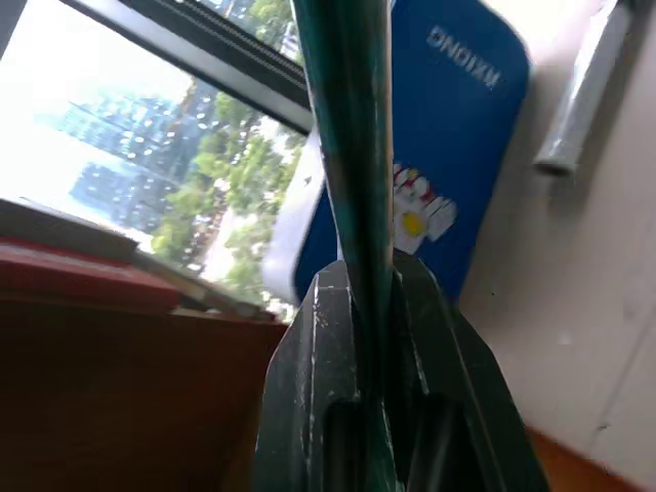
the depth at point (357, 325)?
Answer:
6.8 centimetres
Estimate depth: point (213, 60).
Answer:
100.0 centimetres
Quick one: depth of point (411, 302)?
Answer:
6.9 centimetres
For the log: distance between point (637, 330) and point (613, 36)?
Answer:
27.4 centimetres
